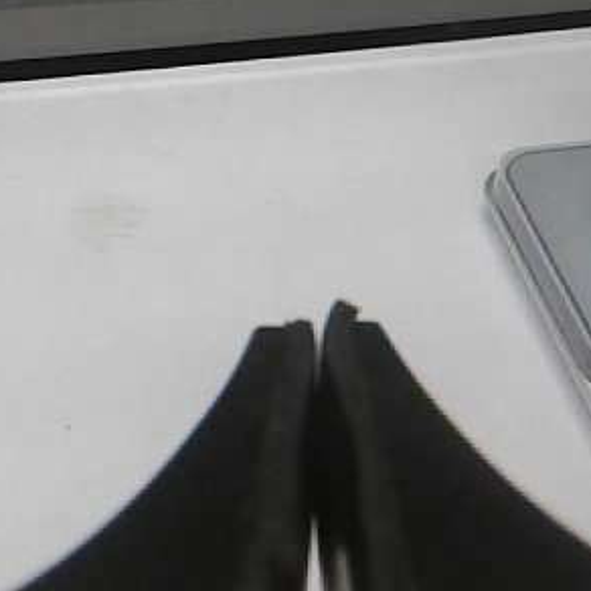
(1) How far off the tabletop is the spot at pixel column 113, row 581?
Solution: Its height is 289mm.
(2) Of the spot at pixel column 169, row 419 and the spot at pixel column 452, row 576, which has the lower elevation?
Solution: The spot at pixel column 169, row 419 is lower.
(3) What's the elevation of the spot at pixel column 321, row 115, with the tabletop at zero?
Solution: Its height is 0mm.
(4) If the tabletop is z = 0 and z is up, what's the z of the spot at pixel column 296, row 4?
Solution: Its height is 33mm.
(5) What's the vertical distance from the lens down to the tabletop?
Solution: It's 352mm up.
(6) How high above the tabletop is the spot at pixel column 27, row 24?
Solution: Its height is 35mm.
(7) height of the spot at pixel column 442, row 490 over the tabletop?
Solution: It's 282mm up.
